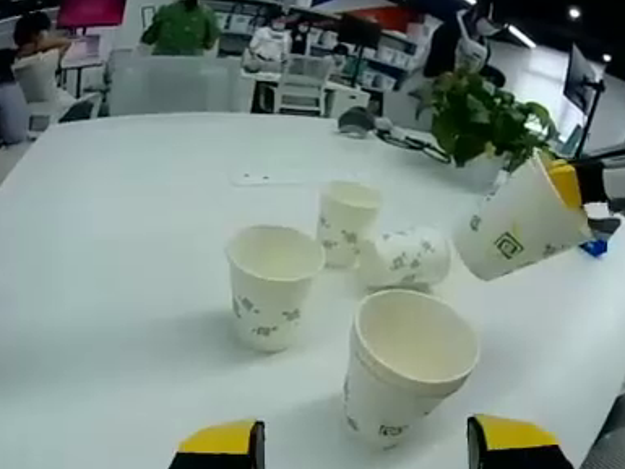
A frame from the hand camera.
Would the paper cup at (348, 213) take up less of the picture if it were relocated to the green plant's position?
Yes
If a divider were set up midway between the paper cup at (348, 213) and the green plant, which compartment would the green plant end up in, from the camera's view: left or right?
Right
Suppose the image were accidentally flipped left-to-right. On which side of centre would the green plant then be, right or left?
Left
